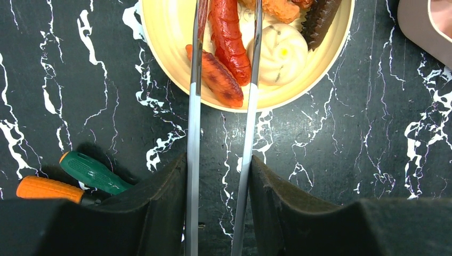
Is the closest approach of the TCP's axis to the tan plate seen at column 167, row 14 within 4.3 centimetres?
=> No.
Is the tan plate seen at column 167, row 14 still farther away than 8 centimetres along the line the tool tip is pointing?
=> Yes.
